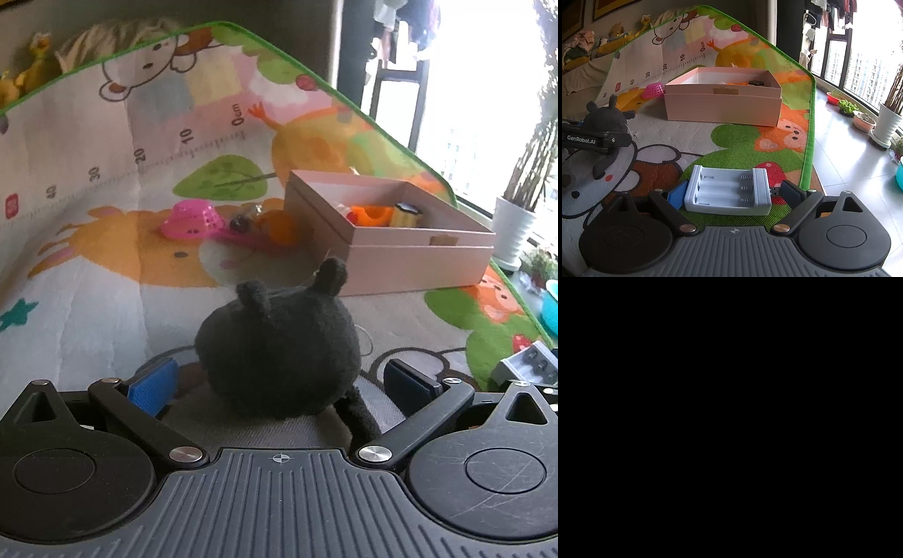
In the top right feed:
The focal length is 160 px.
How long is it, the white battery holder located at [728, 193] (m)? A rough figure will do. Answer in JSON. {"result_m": 0.07}
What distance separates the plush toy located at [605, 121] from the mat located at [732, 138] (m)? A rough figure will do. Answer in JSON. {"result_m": 0.19}
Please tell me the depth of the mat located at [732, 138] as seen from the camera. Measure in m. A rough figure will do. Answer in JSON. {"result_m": 0.23}
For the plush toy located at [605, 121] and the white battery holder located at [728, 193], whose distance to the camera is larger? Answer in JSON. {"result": "plush toy"}
